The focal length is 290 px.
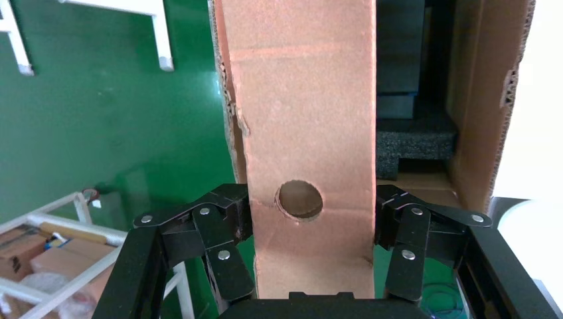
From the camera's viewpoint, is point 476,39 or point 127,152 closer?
point 476,39

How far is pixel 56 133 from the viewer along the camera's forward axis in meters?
1.819

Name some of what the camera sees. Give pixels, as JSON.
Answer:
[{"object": "small cardboard box", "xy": [307, 152]}]

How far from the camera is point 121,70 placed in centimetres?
146.1

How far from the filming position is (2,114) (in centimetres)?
192.2

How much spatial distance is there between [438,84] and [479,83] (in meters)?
0.225

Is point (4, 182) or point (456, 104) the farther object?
point (4, 182)

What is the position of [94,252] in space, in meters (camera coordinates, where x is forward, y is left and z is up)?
(1.203, 0.789, -0.378)

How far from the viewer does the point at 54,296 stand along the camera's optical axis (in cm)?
95.5

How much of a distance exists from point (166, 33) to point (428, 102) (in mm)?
1200

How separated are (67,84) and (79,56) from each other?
0.698 ft

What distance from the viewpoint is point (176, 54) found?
1.329 m

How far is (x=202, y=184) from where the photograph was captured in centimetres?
158.5

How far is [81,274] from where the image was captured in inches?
40.97

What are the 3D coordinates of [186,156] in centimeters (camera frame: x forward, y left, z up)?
(154.3, 51.3, 3.5)

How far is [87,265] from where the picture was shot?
1.123 metres

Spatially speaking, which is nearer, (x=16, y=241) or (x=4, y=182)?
(x=16, y=241)

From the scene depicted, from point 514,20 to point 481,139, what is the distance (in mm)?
128
